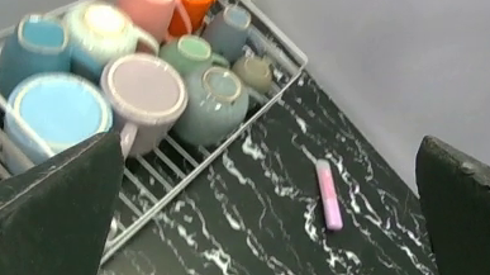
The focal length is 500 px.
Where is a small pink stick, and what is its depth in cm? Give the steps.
Position in the image: (324, 170)
Edges: (322, 160), (335, 230)
Apparent span = √((335 - 322)² + (230 - 160)²) = 71 px
Actual span ≈ 11.6 cm
Distance from the camera = focal length × actual span / apparent span = 500 × 11.6 / 71 = 81.7 cm
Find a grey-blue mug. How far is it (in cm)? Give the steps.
Position in the image: (226, 33)
Edges: (216, 52), (245, 9)
Apparent span = √((245 - 216)² + (52 - 9)²) = 52 px
Actual span ≈ 7.8 cm
Distance from the camera = focal length × actual span / apparent span = 500 × 7.8 / 52 = 75.0 cm
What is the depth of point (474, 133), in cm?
82.4
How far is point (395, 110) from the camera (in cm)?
90.7
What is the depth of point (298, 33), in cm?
101.6
